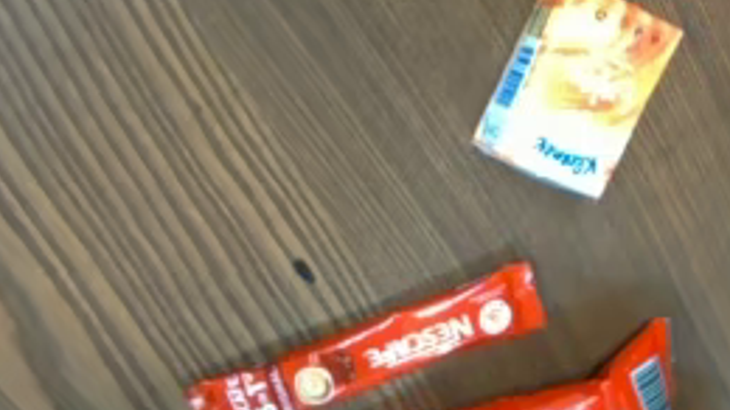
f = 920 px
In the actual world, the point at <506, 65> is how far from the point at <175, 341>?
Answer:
Around 18cm, point to point.
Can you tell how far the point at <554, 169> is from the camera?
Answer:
Roughly 36cm.
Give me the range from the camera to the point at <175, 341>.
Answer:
Approximately 38cm.
